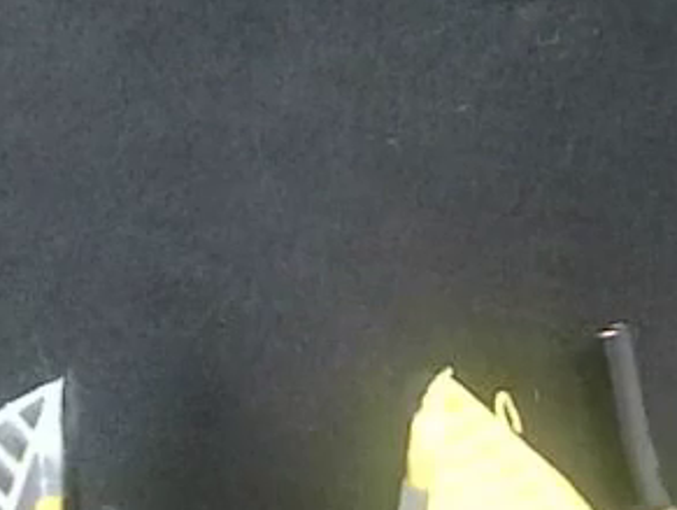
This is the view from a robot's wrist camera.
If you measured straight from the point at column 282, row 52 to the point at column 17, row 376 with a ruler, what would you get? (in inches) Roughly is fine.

I get 2 inches.

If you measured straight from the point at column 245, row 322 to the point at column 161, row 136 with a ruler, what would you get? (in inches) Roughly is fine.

I get 1 inch.

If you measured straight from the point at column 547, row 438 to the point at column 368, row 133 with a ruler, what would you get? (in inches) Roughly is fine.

I get 2 inches.

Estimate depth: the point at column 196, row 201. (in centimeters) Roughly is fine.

That's 15 centimeters.

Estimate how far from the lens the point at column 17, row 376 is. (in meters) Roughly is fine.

Roughly 0.14 meters from the viewpoint.

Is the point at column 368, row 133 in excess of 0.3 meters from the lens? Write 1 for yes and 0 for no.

0

